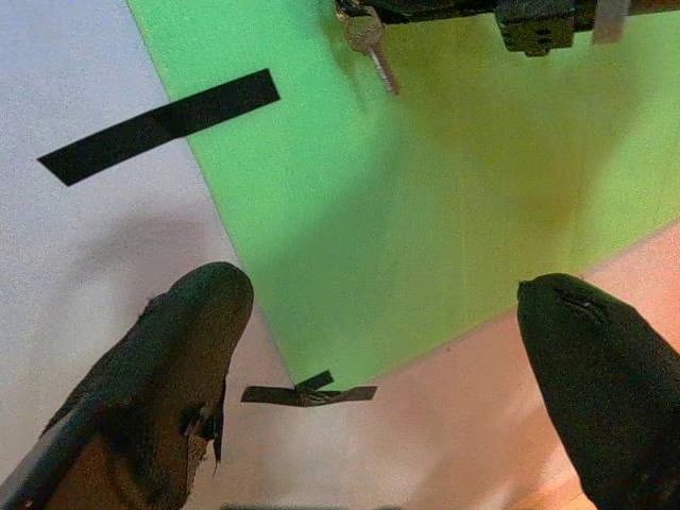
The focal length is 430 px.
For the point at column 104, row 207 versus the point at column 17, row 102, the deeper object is the point at column 104, row 207.
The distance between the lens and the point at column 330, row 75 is 22 centimeters.
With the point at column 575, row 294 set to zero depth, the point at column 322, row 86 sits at 14 centimeters.
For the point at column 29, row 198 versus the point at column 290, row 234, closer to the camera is the point at column 29, row 198.
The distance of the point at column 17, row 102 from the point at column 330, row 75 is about 14 centimeters.
